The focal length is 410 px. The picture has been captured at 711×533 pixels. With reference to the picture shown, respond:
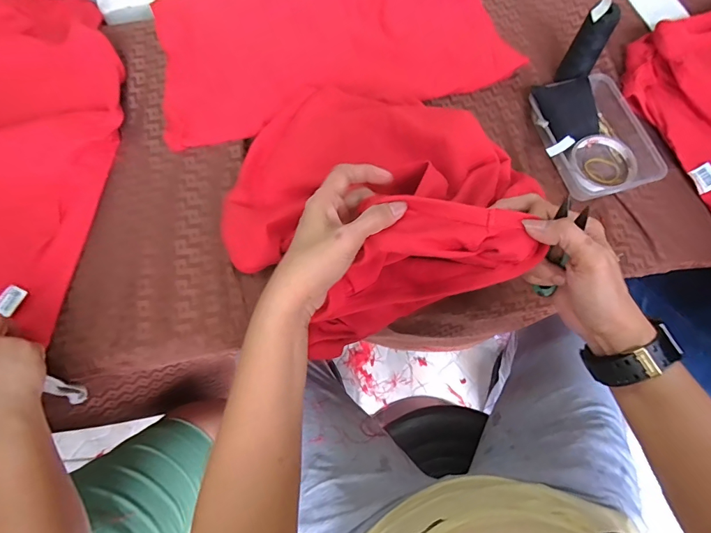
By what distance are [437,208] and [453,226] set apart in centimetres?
2.0

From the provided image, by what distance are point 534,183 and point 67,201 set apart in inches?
22.13

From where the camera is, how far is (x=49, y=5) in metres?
0.679

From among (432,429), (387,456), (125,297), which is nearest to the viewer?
(125,297)

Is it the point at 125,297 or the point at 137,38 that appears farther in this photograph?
the point at 137,38

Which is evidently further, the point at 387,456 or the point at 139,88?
the point at 139,88

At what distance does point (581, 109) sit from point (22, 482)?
2.277ft

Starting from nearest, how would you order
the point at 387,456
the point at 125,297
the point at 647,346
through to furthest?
the point at 647,346
the point at 125,297
the point at 387,456

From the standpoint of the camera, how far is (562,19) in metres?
0.609

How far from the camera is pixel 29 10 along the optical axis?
66.9 centimetres

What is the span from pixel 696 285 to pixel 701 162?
0.186 m

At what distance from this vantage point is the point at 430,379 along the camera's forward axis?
1062 mm

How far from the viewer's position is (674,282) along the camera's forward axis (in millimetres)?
584

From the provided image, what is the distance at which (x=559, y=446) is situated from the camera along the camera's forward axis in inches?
18.99

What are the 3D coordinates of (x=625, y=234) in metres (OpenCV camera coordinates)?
(0.345, -0.041, 0.493)

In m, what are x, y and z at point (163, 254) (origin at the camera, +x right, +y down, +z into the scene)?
(-0.229, -0.014, 0.507)

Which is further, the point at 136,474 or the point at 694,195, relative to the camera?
the point at 136,474

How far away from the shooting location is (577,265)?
296 mm

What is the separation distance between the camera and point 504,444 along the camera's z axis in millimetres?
527

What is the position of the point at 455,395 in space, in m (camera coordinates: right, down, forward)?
(0.265, 0.336, 1.038)

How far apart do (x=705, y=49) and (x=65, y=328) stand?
2.897 feet

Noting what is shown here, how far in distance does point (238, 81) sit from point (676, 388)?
610 mm

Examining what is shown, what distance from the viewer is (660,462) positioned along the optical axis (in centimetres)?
31.0
